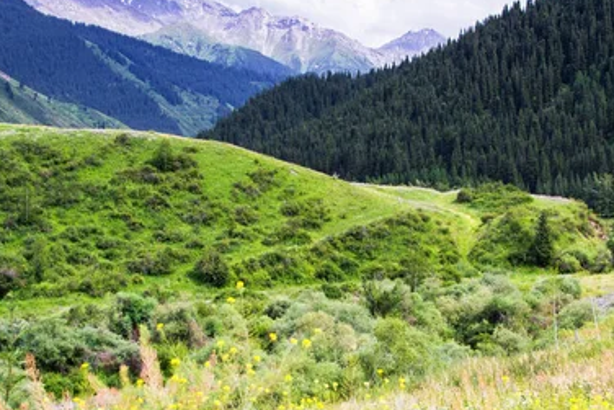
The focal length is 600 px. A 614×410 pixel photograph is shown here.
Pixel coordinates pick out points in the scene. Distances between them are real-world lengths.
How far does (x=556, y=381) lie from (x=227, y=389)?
18.0 ft

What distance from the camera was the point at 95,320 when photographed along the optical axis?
3066 cm

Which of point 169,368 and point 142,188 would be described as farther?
point 142,188

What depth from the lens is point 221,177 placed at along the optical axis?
58.8 meters

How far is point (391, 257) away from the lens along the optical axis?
165 feet

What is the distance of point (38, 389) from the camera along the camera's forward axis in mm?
4028

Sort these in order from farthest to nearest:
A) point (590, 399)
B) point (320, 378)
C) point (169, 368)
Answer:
1. point (169, 368)
2. point (320, 378)
3. point (590, 399)

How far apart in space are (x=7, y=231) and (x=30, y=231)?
1515 millimetres

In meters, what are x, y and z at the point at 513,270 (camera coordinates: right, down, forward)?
(17.86, 5.64, 50.62)

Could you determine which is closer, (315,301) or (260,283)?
(315,301)

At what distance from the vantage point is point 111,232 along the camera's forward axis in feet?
164

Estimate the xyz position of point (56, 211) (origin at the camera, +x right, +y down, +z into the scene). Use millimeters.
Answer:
(-20211, 617, 50941)

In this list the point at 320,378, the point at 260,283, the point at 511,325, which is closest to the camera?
the point at 320,378

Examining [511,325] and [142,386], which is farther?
[511,325]

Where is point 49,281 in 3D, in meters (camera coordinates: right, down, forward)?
(-17.25, 5.24, 42.13)

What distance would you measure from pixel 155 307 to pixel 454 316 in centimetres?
1592

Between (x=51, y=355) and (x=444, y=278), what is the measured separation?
94.9ft

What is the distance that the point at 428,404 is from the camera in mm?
7829

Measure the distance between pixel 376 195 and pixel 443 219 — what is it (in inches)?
313

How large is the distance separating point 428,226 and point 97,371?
122ft

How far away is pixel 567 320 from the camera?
25.6m

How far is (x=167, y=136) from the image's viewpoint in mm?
65071
